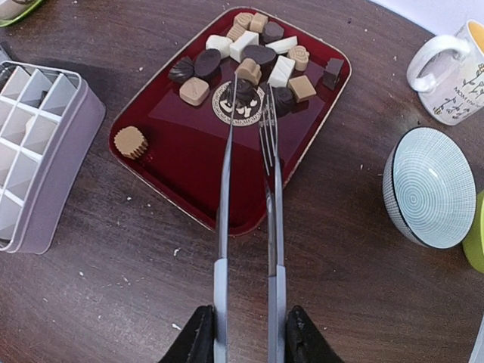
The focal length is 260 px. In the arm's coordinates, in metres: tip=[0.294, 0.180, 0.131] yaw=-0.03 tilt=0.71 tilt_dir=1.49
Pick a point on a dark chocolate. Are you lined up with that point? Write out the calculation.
Dark chocolate: at (182, 71)
Going straight down, the gripper lands at: (243, 284)
Error right in the image ~ -0.059 m
Error up in the image ~ 0.198 m
Image right, in the arm's axes = (cos(yaw), sin(yaw)) = (cos(-0.03), sin(-0.03)) = (1.000, -0.030)
Image up, in the arm's axes = (-sin(yaw), cos(yaw)) = (0.030, 1.000)
Move = error right * image right + error up * image up = -0.059 * (1.000, -0.030) + 0.198 * (0.030, 1.000) = (-0.053, 0.200) m
Goal = tip + move = (0.294, 0.180) + (-0.053, 0.200) = (0.241, 0.380) m
Distance to move = sqrt((-0.053)**2 + 0.200**2) = 0.207 m
Lined up (within 0.02 m)? 0.207 >= 0.02, so no
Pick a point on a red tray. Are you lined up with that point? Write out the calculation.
Red tray: at (180, 165)
Going straight down, the gripper lands at: (243, 284)
Error right in the image ~ -0.057 m
Error up in the image ~ 0.106 m
Image right, in the arm's axes = (cos(yaw), sin(yaw)) = (cos(-0.03), sin(-0.03)) = (1.000, -0.030)
Image up, in the arm's axes = (-sin(yaw), cos(yaw)) = (0.030, 1.000)
Move = error right * image right + error up * image up = -0.057 * (1.000, -0.030) + 0.106 * (0.030, 1.000) = (-0.054, 0.108) m
Goal = tip + move = (0.294, 0.180) + (-0.054, 0.108) = (0.240, 0.288) m
Distance to move = sqrt((-0.054)**2 + 0.108**2) = 0.121 m
Lined up (within 0.02 m)? 0.121 >= 0.02, so no
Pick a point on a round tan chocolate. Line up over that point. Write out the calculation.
Round tan chocolate: at (130, 141)
Going straight down, the gripper lands at: (243, 284)
Error right in the image ~ -0.102 m
Error up in the image ~ 0.123 m
Image right, in the arm's axes = (cos(yaw), sin(yaw)) = (cos(-0.03), sin(-0.03)) = (1.000, -0.030)
Image up, in the arm's axes = (-sin(yaw), cos(yaw)) = (0.030, 1.000)
Move = error right * image right + error up * image up = -0.102 * (1.000, -0.030) + 0.123 * (0.030, 1.000) = (-0.098, 0.126) m
Goal = tip + move = (0.294, 0.180) + (-0.098, 0.126) = (0.196, 0.306) m
Distance to move = sqrt((-0.098)**2 + 0.126**2) = 0.160 m
Already lined up (within 0.02 m)? 0.160 >= 0.02, so no
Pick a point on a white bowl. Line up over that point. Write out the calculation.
White bowl: at (429, 187)
Going straight down, the gripper lands at: (243, 284)
Error right in the image ~ 0.196 m
Error up in the image ~ 0.080 m
Image right, in the arm's axes = (cos(yaw), sin(yaw)) = (cos(-0.03), sin(-0.03)) = (1.000, -0.030)
Image up, in the arm's axes = (-sin(yaw), cos(yaw)) = (0.030, 1.000)
Move = error right * image right + error up * image up = 0.196 * (1.000, -0.030) + 0.080 * (0.030, 1.000) = (0.198, 0.074) m
Goal = tip + move = (0.294, 0.180) + (0.198, 0.074) = (0.492, 0.254) m
Distance to move = sqrt(0.198**2 + 0.074**2) = 0.211 m
Already lined up (within 0.02 m)? 0.211 >= 0.02, so no
